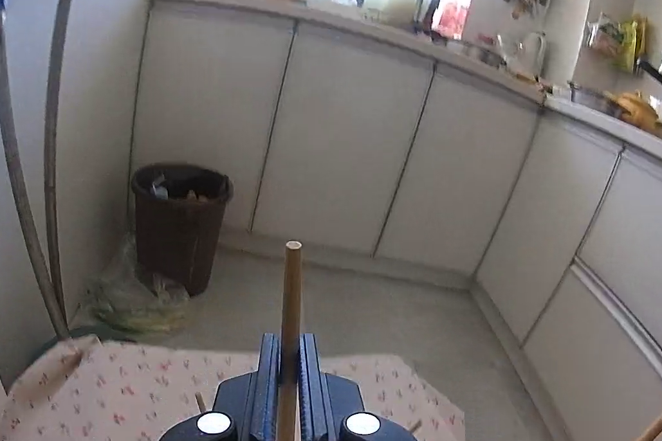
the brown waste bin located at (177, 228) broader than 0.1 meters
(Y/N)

Y

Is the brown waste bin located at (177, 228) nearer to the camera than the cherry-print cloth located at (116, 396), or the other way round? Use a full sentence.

Of the cherry-print cloth located at (116, 396) and the brown waste bin located at (177, 228), the shallower in depth is the cherry-print cloth.

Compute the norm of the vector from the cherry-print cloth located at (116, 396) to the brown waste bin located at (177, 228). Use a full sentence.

The distance separating the cherry-print cloth located at (116, 396) and the brown waste bin located at (177, 228) is roughly 52.4 centimeters.

